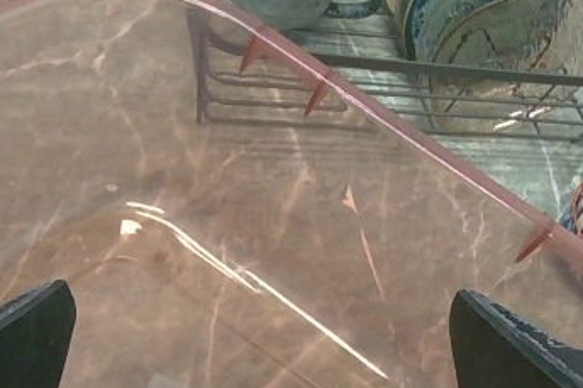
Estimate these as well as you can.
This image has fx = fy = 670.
**For the bin at pixel column 255, row 204, the stationary target, which direction must the rack at pixel column 422, row 68 be moved horizontally in the image?**
Left

**With respect to the image's vertical axis, is the bin at pixel column 255, row 204 displaced down or up from the rack at pixel column 422, row 68?**
Down

